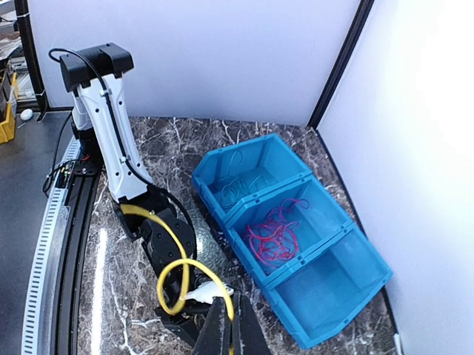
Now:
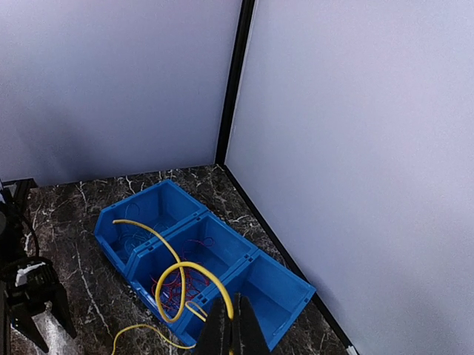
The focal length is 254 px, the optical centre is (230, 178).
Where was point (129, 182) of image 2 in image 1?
[226, 127]
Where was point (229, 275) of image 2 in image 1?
[326, 242]
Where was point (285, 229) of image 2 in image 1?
[369, 208]
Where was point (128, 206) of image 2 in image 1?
[234, 153]
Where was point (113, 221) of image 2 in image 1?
[216, 165]
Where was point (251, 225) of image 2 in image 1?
[338, 196]
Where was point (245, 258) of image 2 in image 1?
[341, 229]
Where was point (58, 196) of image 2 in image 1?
[149, 128]
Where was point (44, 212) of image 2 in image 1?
hidden
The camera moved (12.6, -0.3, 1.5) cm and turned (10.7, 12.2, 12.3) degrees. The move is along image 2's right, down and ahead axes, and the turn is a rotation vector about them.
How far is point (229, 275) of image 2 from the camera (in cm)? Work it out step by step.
In image 1: (326, 242)
Lens distortion: too large to triangulate
Depth ≈ 46.3 cm
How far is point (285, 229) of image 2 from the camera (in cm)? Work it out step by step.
In image 1: (369, 208)
Lens distortion: too large to triangulate
Depth ≈ 69.6 cm
